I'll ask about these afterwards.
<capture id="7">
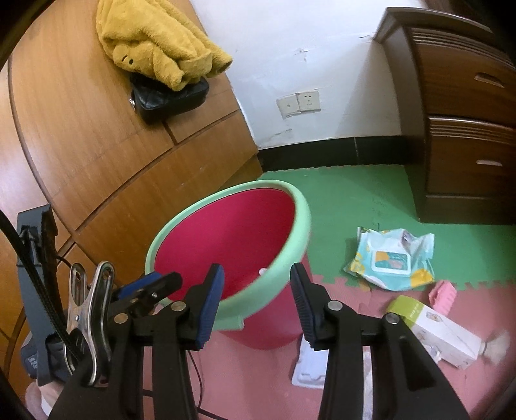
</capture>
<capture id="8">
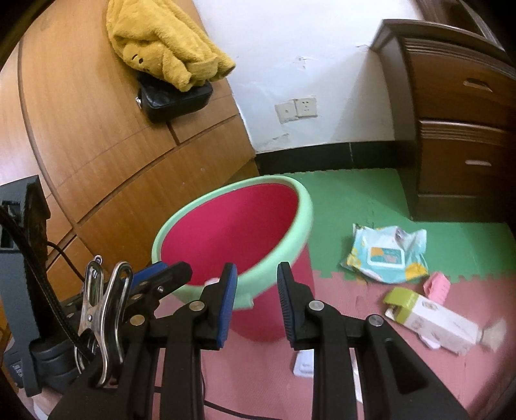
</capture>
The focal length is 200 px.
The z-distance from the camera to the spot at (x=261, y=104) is 792 mm.
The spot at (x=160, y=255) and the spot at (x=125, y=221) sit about 269 mm from each other.
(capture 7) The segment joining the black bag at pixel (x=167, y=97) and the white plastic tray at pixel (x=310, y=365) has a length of 671 mm.
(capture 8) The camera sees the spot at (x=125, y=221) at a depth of 436 mm.
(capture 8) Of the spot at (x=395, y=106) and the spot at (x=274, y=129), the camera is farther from the spot at (x=274, y=129).
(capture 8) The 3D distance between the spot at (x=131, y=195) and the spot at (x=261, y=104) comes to 663 mm.
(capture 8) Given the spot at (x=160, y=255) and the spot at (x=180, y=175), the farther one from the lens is the spot at (x=180, y=175).
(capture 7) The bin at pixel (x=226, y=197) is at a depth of 365 mm.
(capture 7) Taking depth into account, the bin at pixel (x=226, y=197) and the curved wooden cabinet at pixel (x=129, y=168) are 303 mm apart.
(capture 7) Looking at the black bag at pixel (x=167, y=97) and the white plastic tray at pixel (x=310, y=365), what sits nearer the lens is the white plastic tray.
